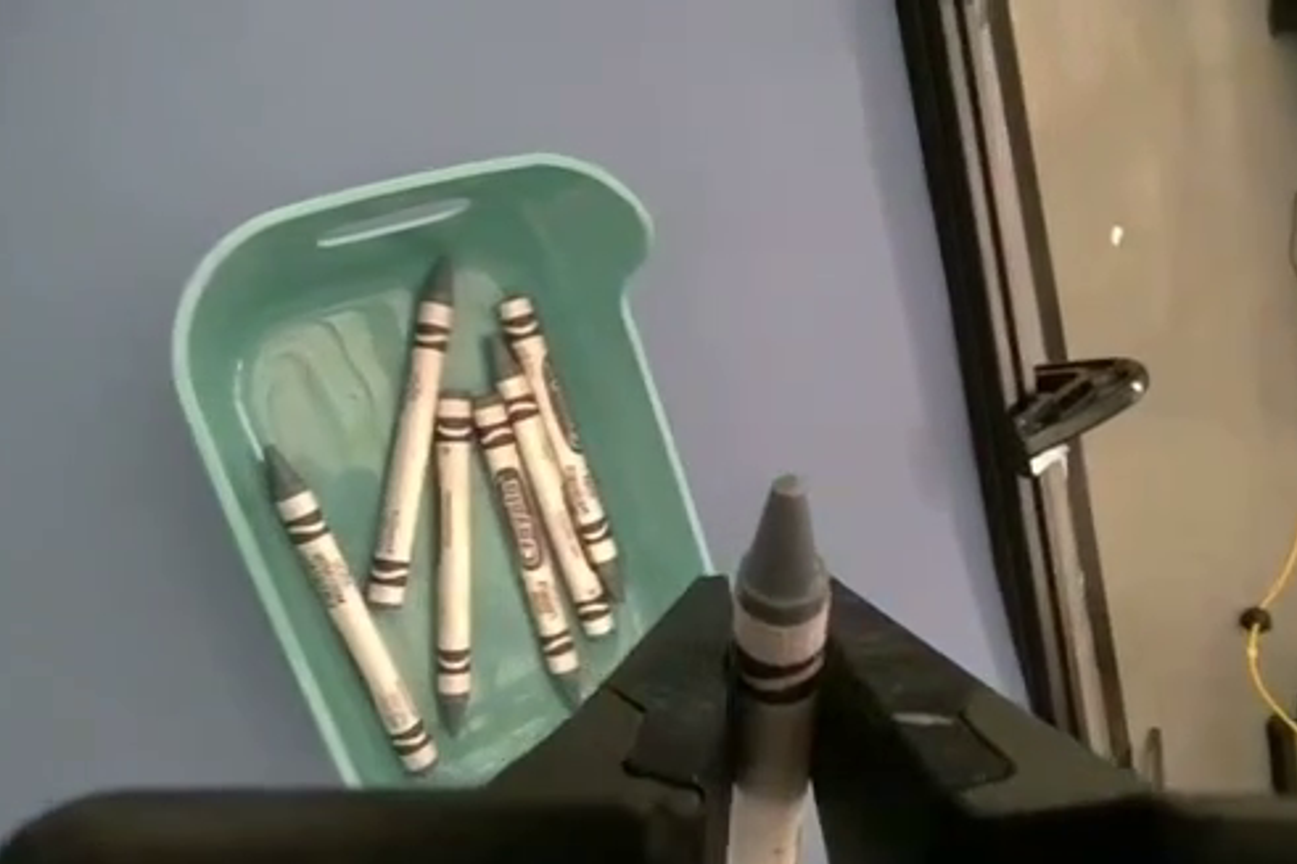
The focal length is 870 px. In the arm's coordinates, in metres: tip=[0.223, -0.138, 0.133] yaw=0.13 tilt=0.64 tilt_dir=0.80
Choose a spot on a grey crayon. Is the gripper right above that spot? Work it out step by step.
Grey crayon: pixel (772, 672)
Where the gripper would land: (463, 552)
Gap right in the picture ≈ -0.013 m (measured parallel to the ground, though from here the point appears right of the landing spot)
Gap up in the picture ≈ -0.001 m
Picture right, in the arm's axes = (cos(yaw), sin(yaw)) = (cos(0.13), sin(0.13)) = (0.992, 0.130)
Picture up, in the arm's axes = (-sin(yaw), cos(yaw)) = (-0.130, 0.992)
Move = gap right × picture right + gap up × picture up = -0.013 × (0.992, 0.130) + (-0.001) × (-0.130, 0.992) = (-0.013, -0.003) m
Target = tip + move = (0.223, -0.138) + (-0.013, -0.003) = (0.210, -0.141) m
Distance to move = √((-0.013)² + (-0.003)²) = 0.013 m
Lined up (within 0.02 m)? 0.013 < 0.02, so yes
